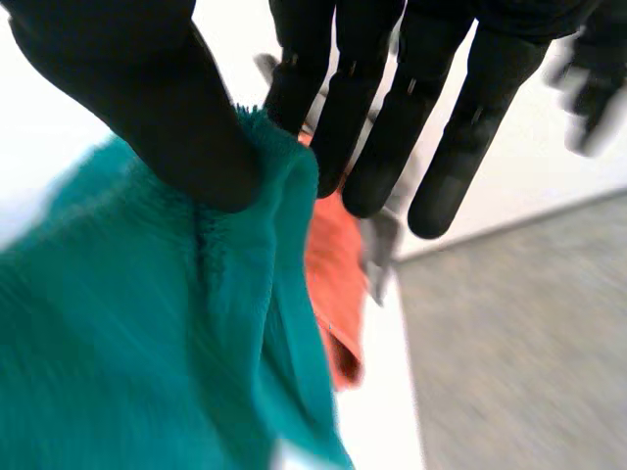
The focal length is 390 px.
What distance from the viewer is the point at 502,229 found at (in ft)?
2.673

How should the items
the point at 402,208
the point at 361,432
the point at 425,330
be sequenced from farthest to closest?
the point at 425,330 > the point at 402,208 > the point at 361,432

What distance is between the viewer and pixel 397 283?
34.00 inches

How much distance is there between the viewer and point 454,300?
2.520 ft

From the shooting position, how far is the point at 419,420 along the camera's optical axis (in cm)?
64.9

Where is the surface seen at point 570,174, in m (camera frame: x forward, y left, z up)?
(0.739, -0.504, 0.111)

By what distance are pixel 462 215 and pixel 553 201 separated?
172 mm

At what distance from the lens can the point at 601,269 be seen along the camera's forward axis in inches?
26.01

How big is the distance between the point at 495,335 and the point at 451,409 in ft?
0.500

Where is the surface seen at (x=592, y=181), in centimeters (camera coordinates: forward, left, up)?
(73.3, -54.1, 9.7)

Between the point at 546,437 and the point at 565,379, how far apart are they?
9.3 centimetres

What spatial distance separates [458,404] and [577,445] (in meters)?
0.165

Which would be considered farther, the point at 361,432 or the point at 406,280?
the point at 406,280

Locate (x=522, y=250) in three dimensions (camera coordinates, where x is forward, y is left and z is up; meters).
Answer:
(0.761, -0.422, -0.036)

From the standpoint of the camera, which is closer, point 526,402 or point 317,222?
point 317,222

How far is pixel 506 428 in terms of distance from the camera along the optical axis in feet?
1.897

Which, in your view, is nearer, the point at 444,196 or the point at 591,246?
the point at 444,196

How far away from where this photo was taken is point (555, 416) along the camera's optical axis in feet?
1.831

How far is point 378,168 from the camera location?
0.434 feet

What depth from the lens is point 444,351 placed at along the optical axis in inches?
27.90

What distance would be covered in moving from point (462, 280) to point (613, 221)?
28.7 centimetres

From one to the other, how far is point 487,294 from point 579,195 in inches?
10.51

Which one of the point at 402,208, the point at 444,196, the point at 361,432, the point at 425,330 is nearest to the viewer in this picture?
the point at 444,196
